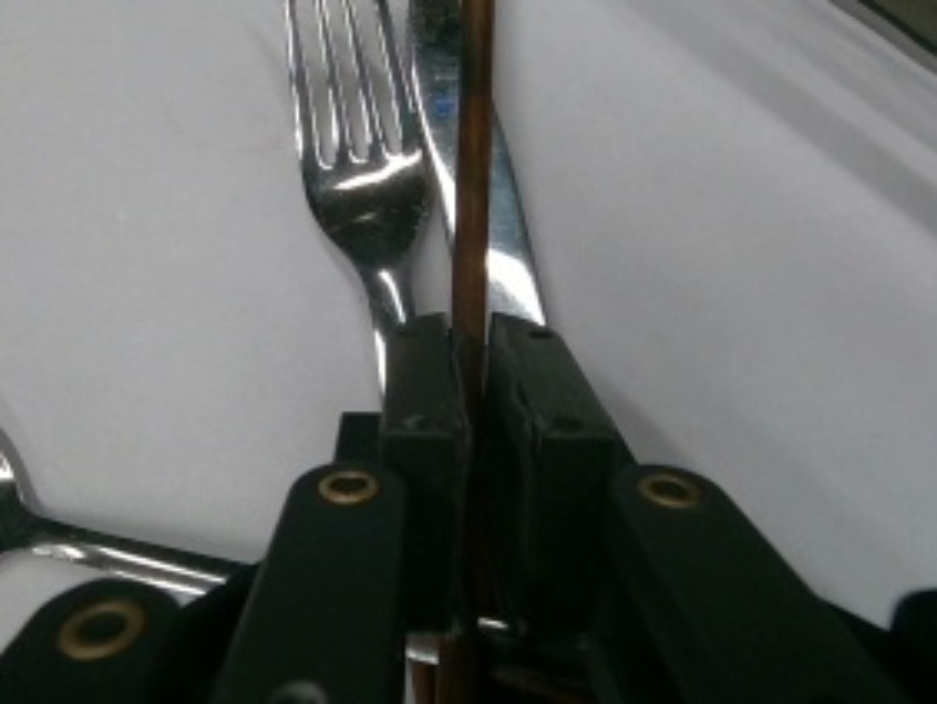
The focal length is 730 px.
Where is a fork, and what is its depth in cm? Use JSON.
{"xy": [363, 180], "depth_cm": 13.7}
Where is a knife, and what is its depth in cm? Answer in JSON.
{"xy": [433, 18], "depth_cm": 15.0}
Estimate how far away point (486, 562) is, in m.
0.087
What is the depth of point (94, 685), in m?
0.050
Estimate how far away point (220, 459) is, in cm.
12.1
